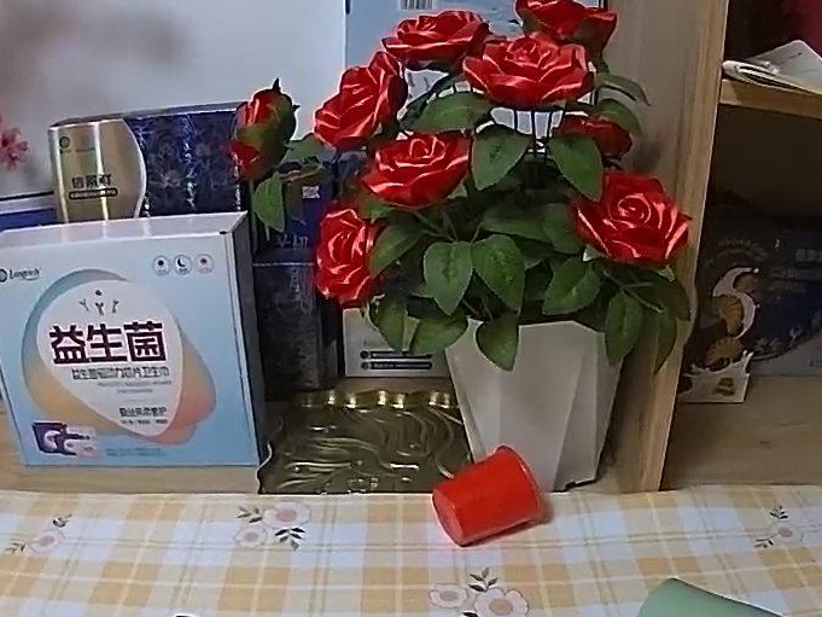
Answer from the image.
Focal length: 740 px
(1) Which way should the camera pan to bring the pale blue box at (117, 329) to the middle of the frame: left or right?
Solution: Left.
(2) Would the NumPy slice img[:, :img.shape[1] // 2] include the pale blue box at (117, 329)?
Solution: Yes.
